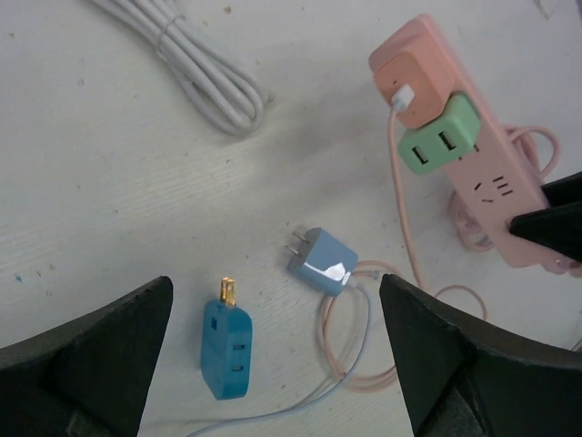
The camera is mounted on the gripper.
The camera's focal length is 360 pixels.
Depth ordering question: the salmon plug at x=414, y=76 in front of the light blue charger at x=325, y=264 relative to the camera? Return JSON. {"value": true}
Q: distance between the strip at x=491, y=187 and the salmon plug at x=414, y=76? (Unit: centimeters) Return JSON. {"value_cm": 10.8}
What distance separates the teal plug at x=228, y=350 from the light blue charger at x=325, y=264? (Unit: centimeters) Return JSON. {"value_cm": 10.5}
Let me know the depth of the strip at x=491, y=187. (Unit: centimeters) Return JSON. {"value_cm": 25.0}
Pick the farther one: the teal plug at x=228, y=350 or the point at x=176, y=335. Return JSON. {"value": "point at x=176, y=335"}
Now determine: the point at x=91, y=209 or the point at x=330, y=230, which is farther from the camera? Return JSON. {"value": "point at x=330, y=230"}
